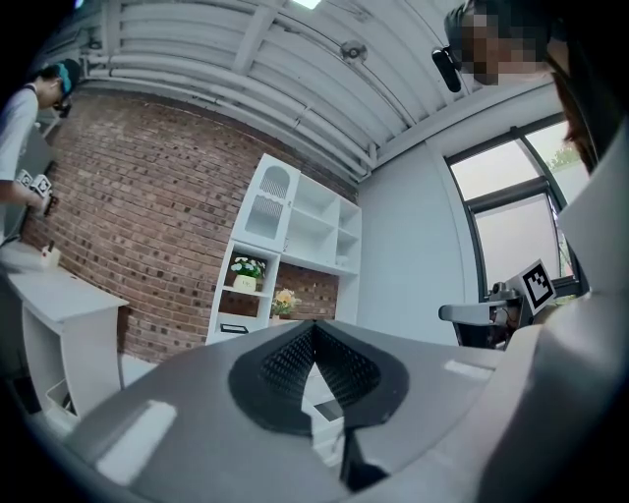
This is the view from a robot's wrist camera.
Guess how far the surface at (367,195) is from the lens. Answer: 189.1 cm
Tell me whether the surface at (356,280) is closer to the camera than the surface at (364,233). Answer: Yes
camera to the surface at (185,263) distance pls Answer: 79.1 cm
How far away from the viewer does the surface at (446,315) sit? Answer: 17.2 cm
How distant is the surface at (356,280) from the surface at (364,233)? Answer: 76.6 cm
